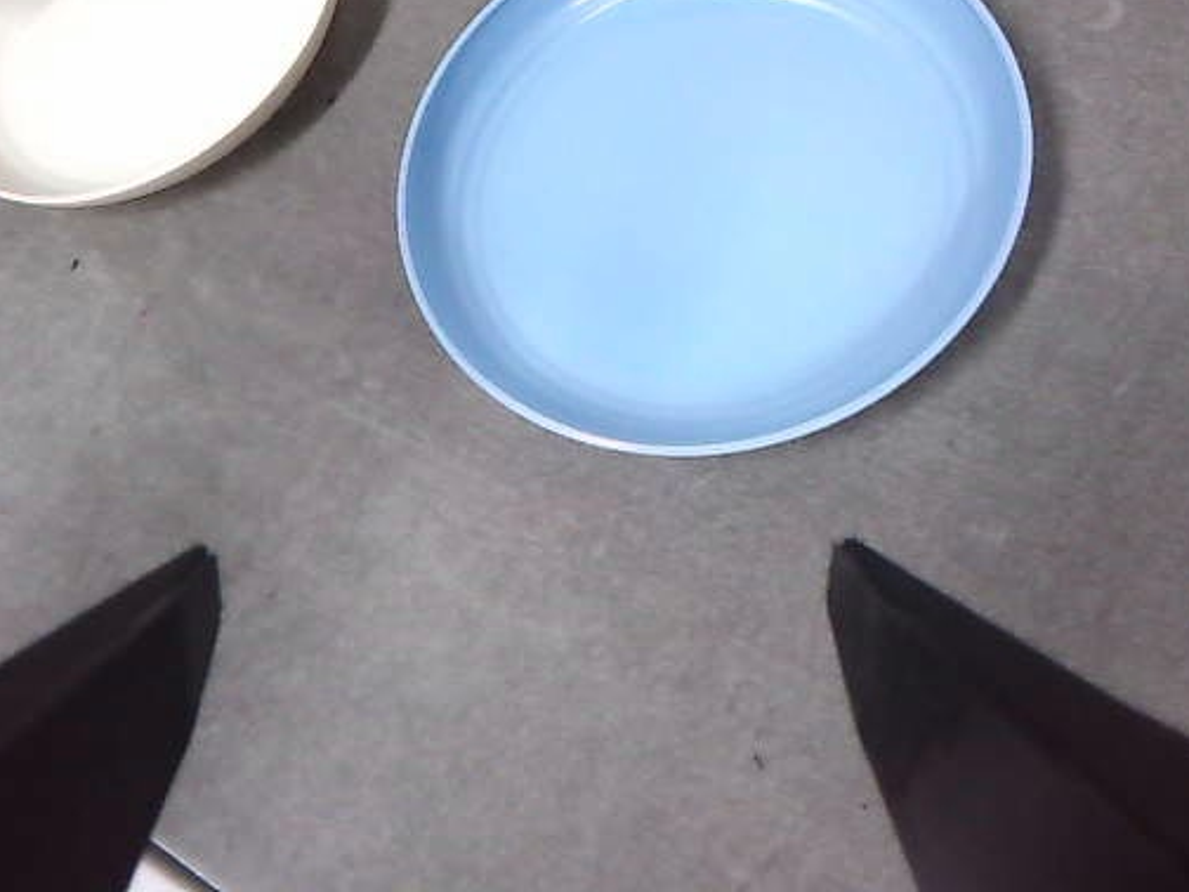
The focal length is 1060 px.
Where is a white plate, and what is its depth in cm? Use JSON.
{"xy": [161, 12], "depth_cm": 45.1}
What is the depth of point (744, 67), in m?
0.37
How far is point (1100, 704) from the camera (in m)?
0.09
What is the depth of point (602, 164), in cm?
37.2
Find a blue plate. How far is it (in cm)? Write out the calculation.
Pixel: (718, 161)
Opposite edges: (402, 178), (1029, 178)
Size in the image = 1029 - 402 = 627 px
Real size ≈ 19.8 cm
Distance from the camera = focal length × real size / size in the image = 1060 × 19.8 / 627 = 33.5 cm
